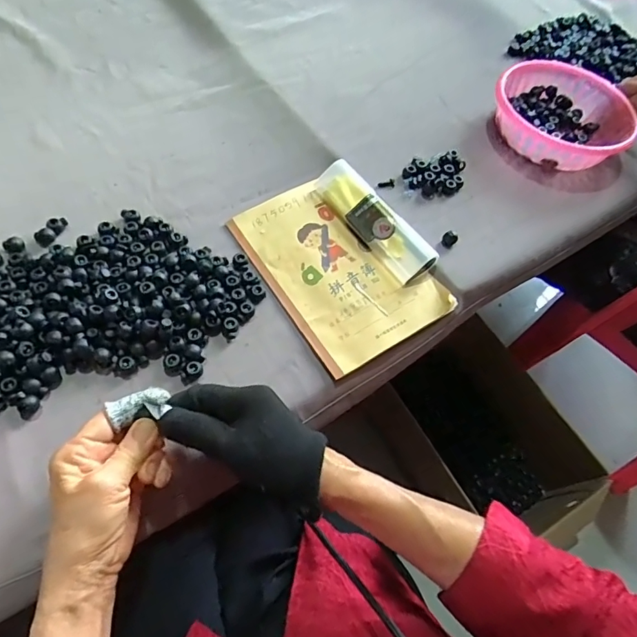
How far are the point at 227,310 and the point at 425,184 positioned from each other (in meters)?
0.266

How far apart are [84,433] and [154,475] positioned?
56mm

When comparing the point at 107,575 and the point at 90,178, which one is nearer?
the point at 107,575

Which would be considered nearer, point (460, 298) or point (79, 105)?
point (460, 298)

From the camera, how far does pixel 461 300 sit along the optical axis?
18.09 inches

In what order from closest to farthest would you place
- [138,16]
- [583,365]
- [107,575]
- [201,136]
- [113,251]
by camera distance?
[107,575]
[113,251]
[201,136]
[138,16]
[583,365]

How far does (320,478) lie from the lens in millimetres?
321

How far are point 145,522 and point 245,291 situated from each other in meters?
0.211

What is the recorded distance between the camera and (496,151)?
58.7cm

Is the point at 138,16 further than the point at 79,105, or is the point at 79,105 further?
the point at 138,16

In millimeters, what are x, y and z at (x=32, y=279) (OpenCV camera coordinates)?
(-263, -36, 417)

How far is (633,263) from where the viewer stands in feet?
2.147

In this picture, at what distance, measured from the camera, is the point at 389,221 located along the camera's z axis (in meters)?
0.469

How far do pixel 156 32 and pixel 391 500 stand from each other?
675mm

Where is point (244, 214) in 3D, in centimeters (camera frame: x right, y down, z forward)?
(-8.0, -11.2, 49.2)

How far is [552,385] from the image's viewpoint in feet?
3.465

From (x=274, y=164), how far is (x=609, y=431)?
3.024ft

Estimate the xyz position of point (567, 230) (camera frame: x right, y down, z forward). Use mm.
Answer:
(280, -99, 522)

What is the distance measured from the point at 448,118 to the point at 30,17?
1.966 feet

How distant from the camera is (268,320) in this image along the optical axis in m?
0.439

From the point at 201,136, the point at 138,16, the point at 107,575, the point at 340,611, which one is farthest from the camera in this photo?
the point at 138,16

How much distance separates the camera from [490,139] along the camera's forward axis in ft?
1.953

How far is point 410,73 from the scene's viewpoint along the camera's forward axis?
653mm
